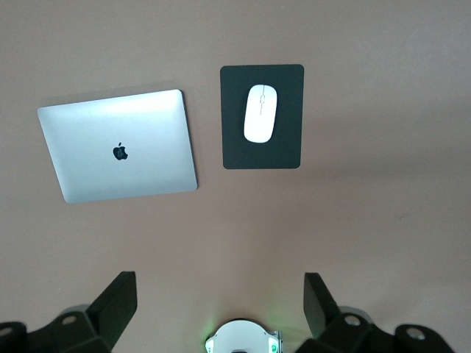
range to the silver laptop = 599 millimeters
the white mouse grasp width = 58 millimeters
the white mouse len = 112 millimeters
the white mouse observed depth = 554 millimeters
